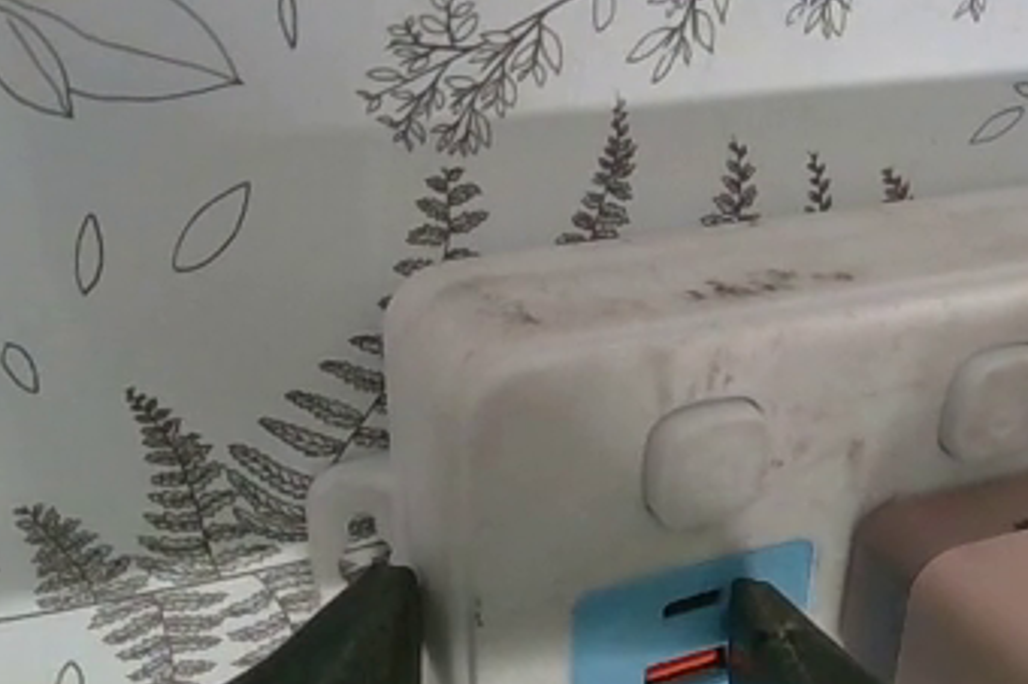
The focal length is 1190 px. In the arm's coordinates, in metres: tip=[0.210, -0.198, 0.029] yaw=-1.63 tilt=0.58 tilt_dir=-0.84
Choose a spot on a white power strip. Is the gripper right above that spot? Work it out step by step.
White power strip: at (908, 325)
Spot straight below the gripper: (572, 596)
Offset right in the image ≈ 0.039 m
Offset up in the image ≈ 0.034 m
Image right, in the arm's axes = (cos(yaw), sin(yaw)) = (cos(-1.63), sin(-1.63)) = (-0.059, -0.998)
Image up, in the arm's axes = (-sin(yaw), cos(yaw)) = (0.998, -0.059)
Move = offset right · image right + offset up · image up = 0.039 · (-0.059, -0.998) + 0.034 · (0.998, -0.059) = (0.032, -0.041) m
Goal = tip + move = (0.210, -0.198) + (0.032, -0.041) = (0.242, -0.239) m
Distance to move = √(0.032² + (-0.041)²) = 0.052 m
Lined up (within 0.02 m)? 0.052 ≥ 0.02, so no
